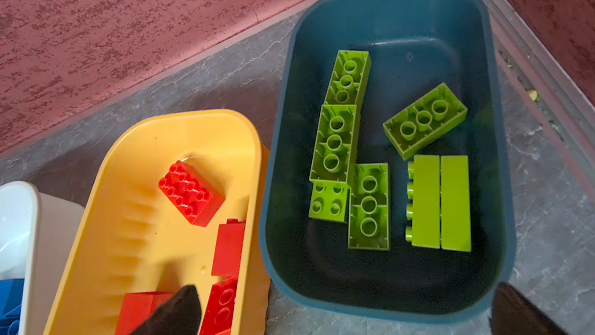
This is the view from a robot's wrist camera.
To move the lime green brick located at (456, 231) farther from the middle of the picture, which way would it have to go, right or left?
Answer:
Right
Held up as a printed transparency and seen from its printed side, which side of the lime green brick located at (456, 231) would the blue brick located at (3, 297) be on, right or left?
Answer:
Left
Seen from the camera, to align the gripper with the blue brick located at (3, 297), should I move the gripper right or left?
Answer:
Left
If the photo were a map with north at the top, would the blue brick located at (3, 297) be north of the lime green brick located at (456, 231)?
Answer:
No
